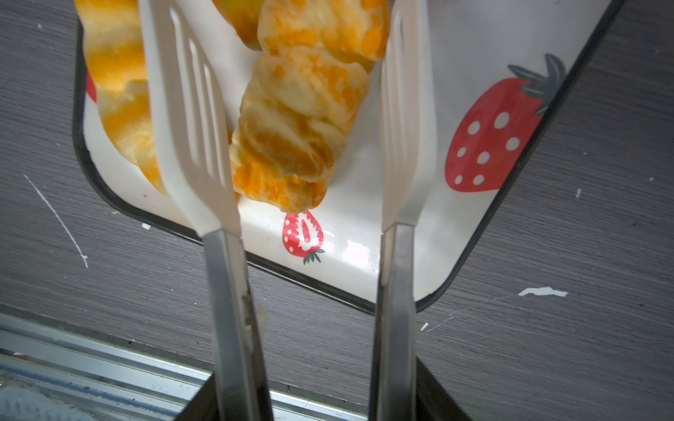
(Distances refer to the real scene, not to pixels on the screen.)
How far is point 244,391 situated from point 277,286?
0.132m

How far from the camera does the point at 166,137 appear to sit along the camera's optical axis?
0.218 feet

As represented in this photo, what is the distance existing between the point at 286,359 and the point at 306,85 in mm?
209

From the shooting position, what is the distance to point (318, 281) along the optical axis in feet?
0.577

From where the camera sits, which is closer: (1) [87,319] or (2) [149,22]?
(2) [149,22]

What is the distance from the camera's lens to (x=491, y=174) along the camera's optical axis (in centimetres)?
14.8

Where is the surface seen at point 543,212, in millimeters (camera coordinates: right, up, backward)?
(154, 0, -163)

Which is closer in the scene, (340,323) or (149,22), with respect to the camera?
(149,22)

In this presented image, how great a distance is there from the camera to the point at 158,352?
0.733 ft

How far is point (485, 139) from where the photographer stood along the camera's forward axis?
0.148 metres

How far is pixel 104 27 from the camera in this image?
0.116 metres

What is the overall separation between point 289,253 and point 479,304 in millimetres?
154

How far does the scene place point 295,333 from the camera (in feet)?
0.674

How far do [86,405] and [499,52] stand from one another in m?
0.451

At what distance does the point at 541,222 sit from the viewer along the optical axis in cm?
16.5

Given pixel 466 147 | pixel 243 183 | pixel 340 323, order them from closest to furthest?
pixel 243 183
pixel 466 147
pixel 340 323

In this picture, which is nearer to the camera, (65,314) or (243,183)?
(243,183)

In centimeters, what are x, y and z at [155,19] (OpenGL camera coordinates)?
(-5.0, 5.5, -7.1)

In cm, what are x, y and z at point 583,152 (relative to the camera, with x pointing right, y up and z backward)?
(16.8, 3.6, -15.1)

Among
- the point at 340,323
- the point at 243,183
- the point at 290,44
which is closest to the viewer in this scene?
the point at 290,44

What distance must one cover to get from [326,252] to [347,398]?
5.72 inches

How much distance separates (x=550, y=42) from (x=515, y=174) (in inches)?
2.69

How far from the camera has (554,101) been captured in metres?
0.133
